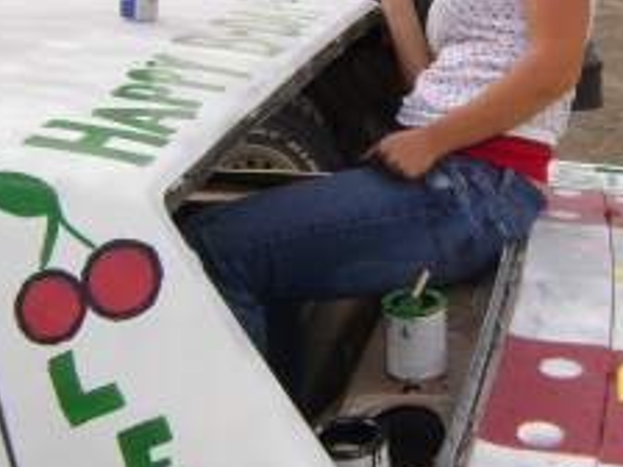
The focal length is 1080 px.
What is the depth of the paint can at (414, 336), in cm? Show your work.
Edges: (409, 290), (410, 384)
True span ≈ 17.0 cm
Apparent span = √((410 - 409)² + (384 - 290)²) = 94 px
Depth = focal length × true span / apparent span = 1080 × 17.0 / 94 = 195.3 cm
